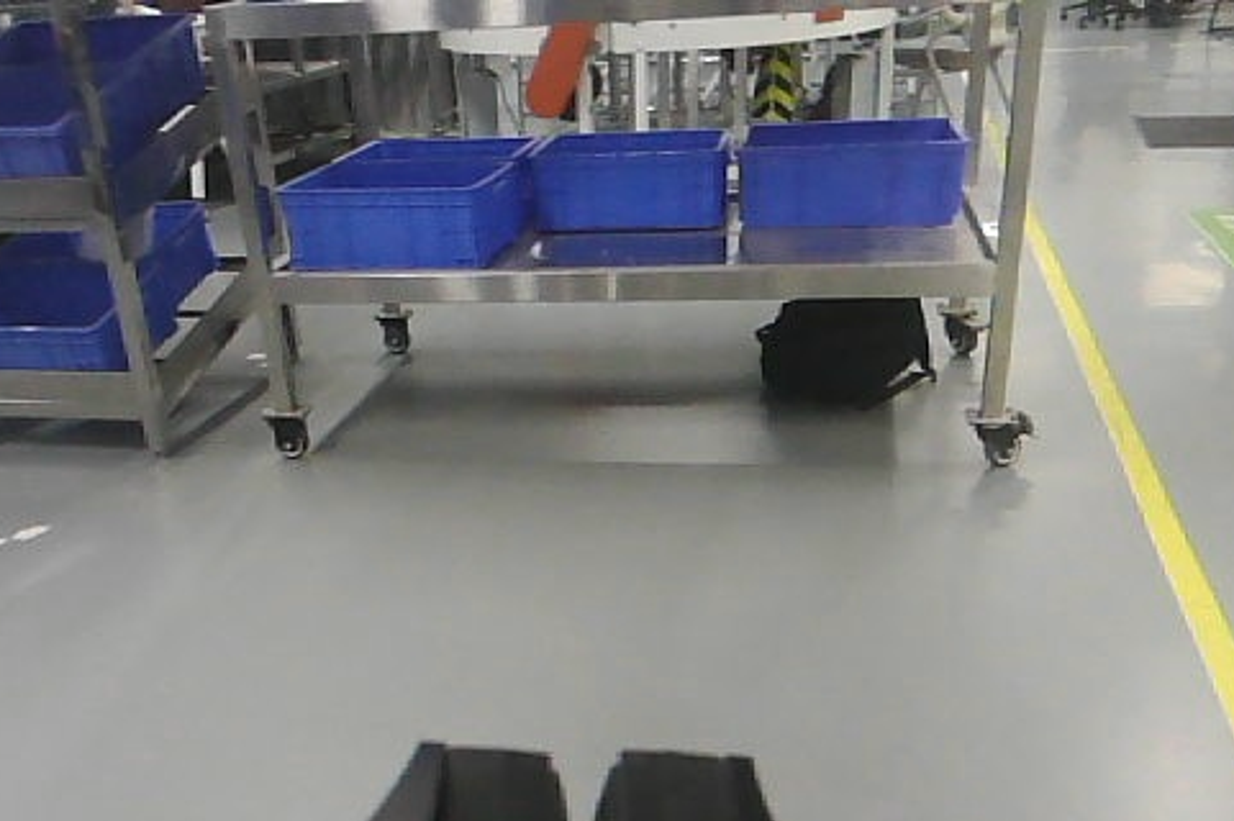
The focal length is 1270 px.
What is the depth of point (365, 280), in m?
2.42
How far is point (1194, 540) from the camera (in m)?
2.06
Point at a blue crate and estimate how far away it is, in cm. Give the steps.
Location: (850, 173)
Endpoints: (741, 176), (962, 171)
Apparent size = √((962 − 741)² + (176 − 171)²) = 221 px
Real size ≈ 42.1 cm
Depth = focal length × real size / apparent size = 1270 × 42.1 / 221 = 241.9 cm
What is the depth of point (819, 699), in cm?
172.2
